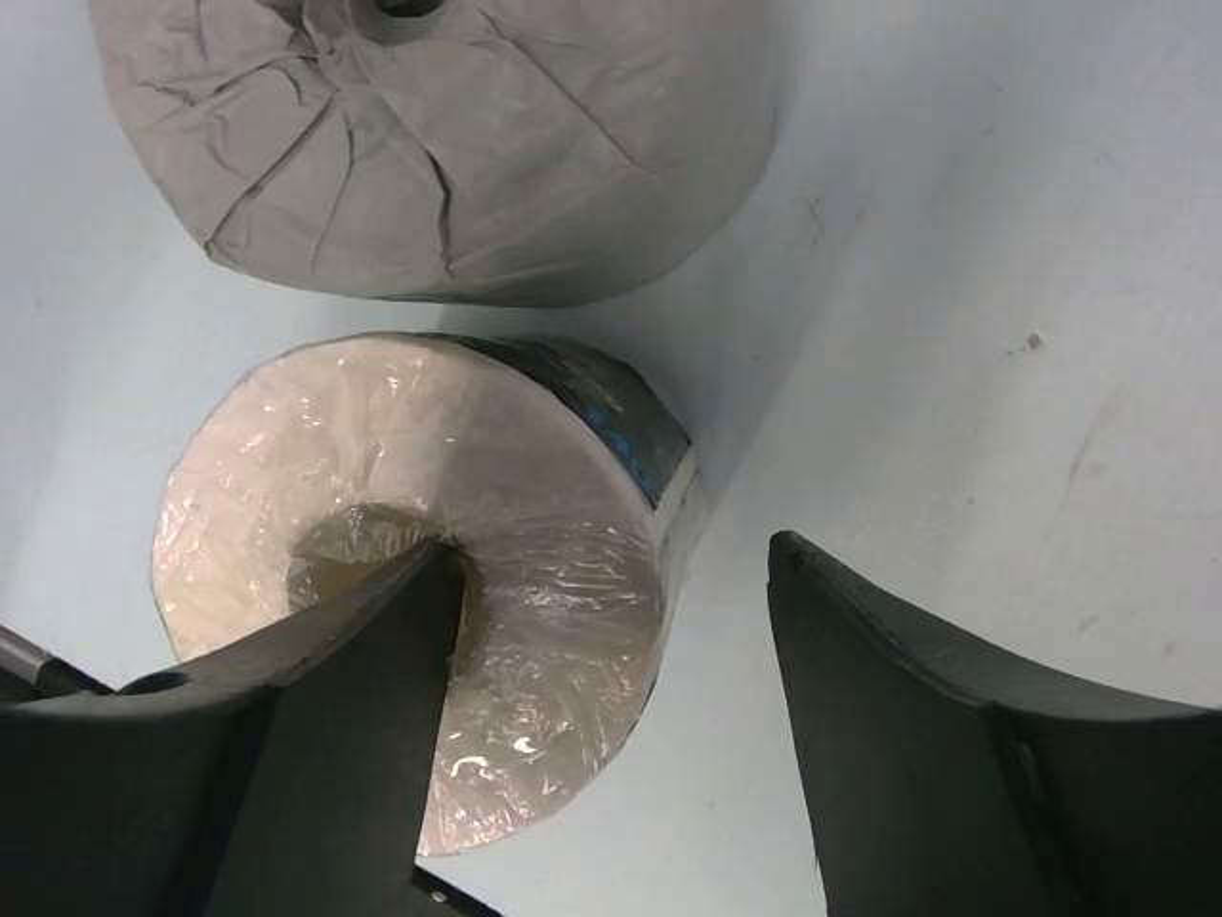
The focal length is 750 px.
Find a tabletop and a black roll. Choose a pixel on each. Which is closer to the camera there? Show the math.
Tabletop: pixel (955, 287), depth ≈ 20.3 cm
Black roll: pixel (535, 476), depth ≈ 12.7 cm
Compare the depths: 12.7 < 20.3
Answer: black roll
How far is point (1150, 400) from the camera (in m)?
0.197
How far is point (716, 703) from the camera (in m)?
0.235
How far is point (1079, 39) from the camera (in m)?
0.189
